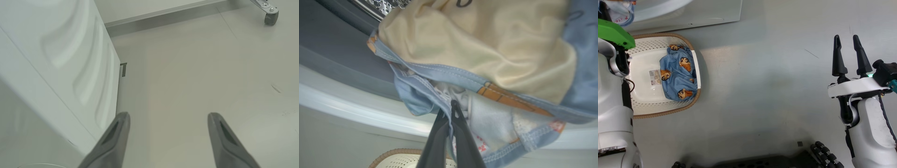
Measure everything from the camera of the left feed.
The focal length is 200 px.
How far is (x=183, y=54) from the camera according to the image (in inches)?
31.11

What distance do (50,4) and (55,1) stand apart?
0.085 ft

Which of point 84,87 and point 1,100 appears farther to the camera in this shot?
point 84,87

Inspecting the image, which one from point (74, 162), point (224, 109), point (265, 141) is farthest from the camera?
point (224, 109)

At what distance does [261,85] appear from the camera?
1.860 ft

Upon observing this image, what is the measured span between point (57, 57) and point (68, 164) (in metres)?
0.201

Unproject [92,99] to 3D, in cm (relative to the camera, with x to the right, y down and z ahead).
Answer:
(-12.9, 3.4, 45.6)

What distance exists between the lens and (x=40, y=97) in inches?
11.35

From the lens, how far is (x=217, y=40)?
0.810 meters

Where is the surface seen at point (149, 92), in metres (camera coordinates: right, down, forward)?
(-0.003, 0.028, 0.664)

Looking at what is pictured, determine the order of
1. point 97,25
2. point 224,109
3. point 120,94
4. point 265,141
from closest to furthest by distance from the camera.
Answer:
point 265,141, point 224,109, point 97,25, point 120,94

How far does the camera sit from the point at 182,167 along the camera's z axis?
1.405 ft

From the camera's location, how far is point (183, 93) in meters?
0.623

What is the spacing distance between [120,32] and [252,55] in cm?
66.2

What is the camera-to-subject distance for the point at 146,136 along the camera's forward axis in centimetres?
52.5

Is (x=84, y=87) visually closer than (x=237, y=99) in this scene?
Yes

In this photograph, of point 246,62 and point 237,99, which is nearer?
point 237,99

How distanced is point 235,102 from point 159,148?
0.812 ft

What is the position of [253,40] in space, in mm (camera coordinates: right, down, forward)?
(385, -163, 752)

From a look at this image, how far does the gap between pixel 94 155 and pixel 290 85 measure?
2.029ft

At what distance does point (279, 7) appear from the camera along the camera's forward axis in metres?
0.898

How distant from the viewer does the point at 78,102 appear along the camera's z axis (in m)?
0.387

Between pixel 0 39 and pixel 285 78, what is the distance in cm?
64.6
